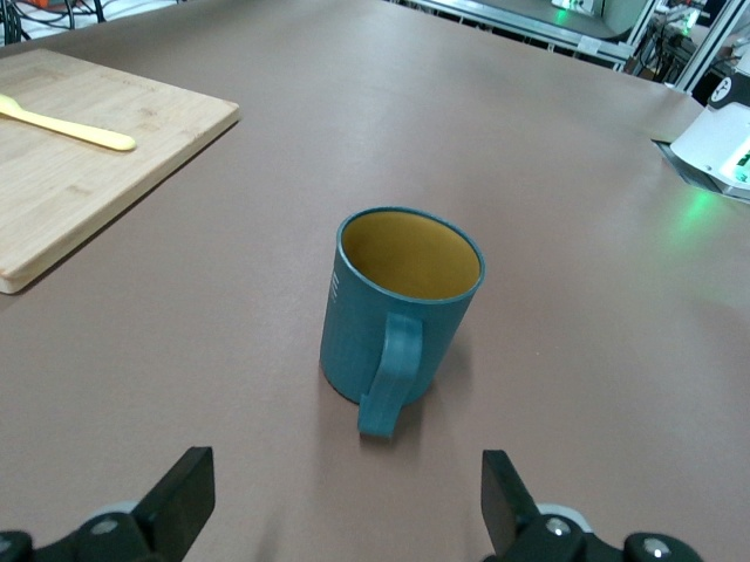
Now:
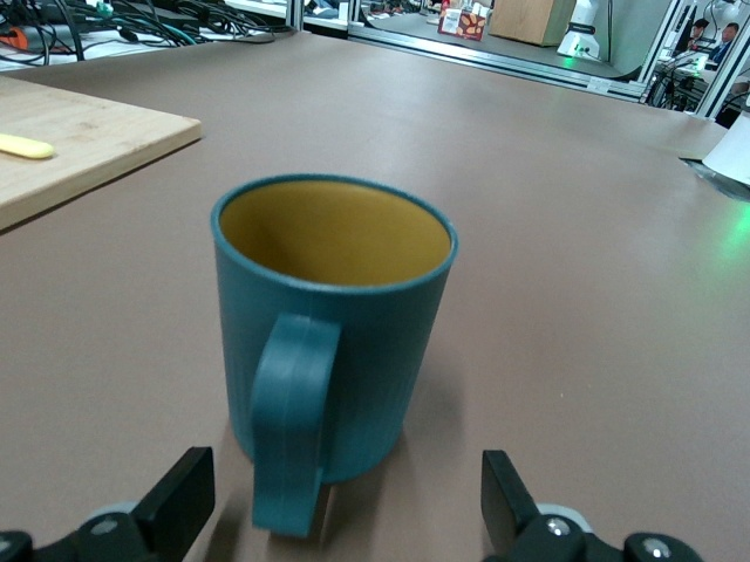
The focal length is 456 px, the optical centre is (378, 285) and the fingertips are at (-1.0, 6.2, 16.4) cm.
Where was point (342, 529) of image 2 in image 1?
[402, 437]
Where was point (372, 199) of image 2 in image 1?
[431, 229]
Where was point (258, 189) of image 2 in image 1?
[362, 217]
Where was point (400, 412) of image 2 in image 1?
[434, 368]
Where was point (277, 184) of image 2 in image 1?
[373, 213]
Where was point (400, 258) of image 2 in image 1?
[450, 275]
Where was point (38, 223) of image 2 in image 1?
[134, 211]
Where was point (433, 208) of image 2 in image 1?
[468, 239]
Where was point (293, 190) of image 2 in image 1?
[383, 219]
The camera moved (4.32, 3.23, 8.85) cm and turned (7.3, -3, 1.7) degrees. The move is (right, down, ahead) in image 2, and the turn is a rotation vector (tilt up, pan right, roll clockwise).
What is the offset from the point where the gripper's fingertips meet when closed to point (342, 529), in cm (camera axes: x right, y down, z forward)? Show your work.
Match in image 1: (402, 437)
Lens distortion: small
Without the rotation = (402, 437) rotated by (-7.3, 3, -1.7) degrees = (434, 504)
Parallax in x = 434 - 342 = 92 px
Pixels from centre = 434 - 378 = 56 px
Depth = (focal length · move right - pixels from centre · move ahead) / parallax = (456 · 4.32 - 56 · 8.85) / 92 = (1969.92 - 495.6) / 92 = 1474.32 / 92 = 16.0 cm
Right of the camera = (x - centre x) · depth / focal length = (342 - 378) · 16.0 / 456 = -1.3 cm
Down from the camera = (y - centre y) · depth / focal length = (529 - 285) · 16.0 / 456 = 8.6 cm
Offset = (right, down, depth) - fingertips = (-1.3, 8.6, 16.0) - (-1.0, 6.2, 16.4) = (-0.3, 2.4, -0.4) cm
Between the fingers? no
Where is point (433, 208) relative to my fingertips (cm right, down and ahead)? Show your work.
Match in image 1: (468, 239)
Lens distortion: small
Without the rotation = (468, 239) rotated by (-7.3, 3, -1.7) degrees = (492, 294)
Parallax in y = 294 - 208 = 86 px
Pixels from centre = 294 - 285 = 9 px
Depth = (focal length · move down - pixels from centre · move ahead) / parallax = (456 · 3.23 - 9 · 8.85) / 86 = (1472.88 - 79.65) / 86 = 1393.23 / 86 = 16.2 cm
Right of the camera = (x - centre x) · depth / focal length = (433 - 378) · 16.2 / 456 = 2.0 cm
Down from the camera = (y - centre y) · depth / focal length = (208 - 285) · 16.2 / 456 = -2.7 cm
Offset = (right, down, depth) - fingertips = (2.0, -2.7, 16.2) - (-1.0, 6.2, 16.4) = (3.0, -8.9, -0.2) cm
Between the fingers? no
